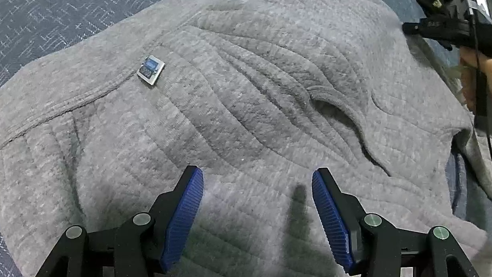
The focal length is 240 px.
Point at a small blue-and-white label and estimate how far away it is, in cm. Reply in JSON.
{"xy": [151, 69], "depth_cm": 11.9}
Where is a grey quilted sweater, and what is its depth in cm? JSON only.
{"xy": [255, 72], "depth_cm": 12.7}
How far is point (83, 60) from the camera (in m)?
0.12
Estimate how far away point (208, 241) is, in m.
0.10
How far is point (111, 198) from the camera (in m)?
0.09
